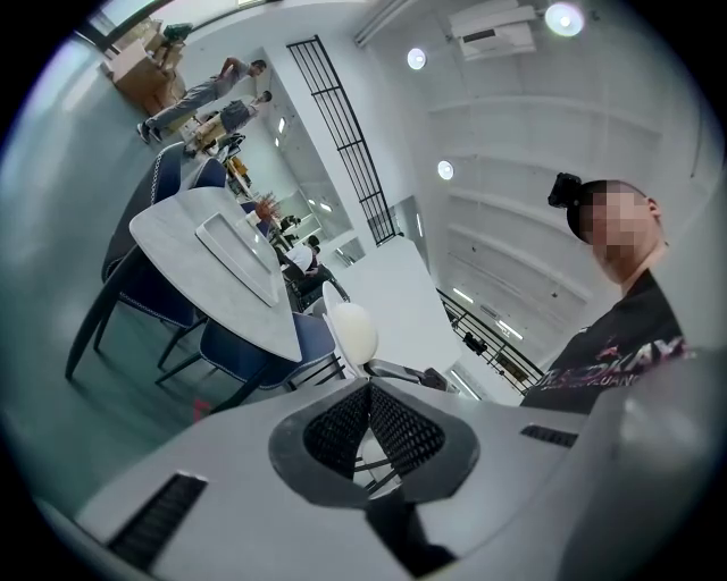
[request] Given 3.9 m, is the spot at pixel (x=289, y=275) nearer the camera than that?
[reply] yes
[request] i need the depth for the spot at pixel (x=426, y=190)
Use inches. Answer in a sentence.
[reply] Measured from the camera, the spot at pixel (x=426, y=190) is 189.9 in away.
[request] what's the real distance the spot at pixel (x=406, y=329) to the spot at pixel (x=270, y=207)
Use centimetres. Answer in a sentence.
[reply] The direct distance between the spot at pixel (x=406, y=329) and the spot at pixel (x=270, y=207) works out to 282.9 cm.
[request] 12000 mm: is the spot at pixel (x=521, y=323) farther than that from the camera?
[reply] no
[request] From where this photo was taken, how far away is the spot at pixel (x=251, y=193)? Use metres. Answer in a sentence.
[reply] Looking through the camera, the spot at pixel (x=251, y=193) is about 4.886 m away.
